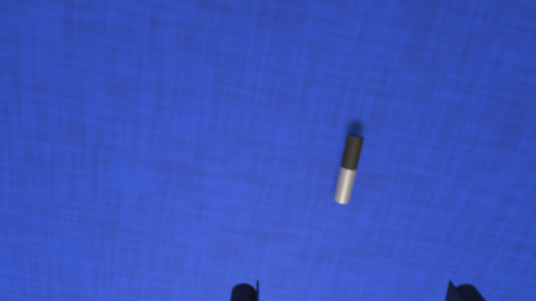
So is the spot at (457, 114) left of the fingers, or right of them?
right
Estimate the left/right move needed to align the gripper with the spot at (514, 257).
14.4cm to the right
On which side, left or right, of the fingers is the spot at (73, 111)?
left
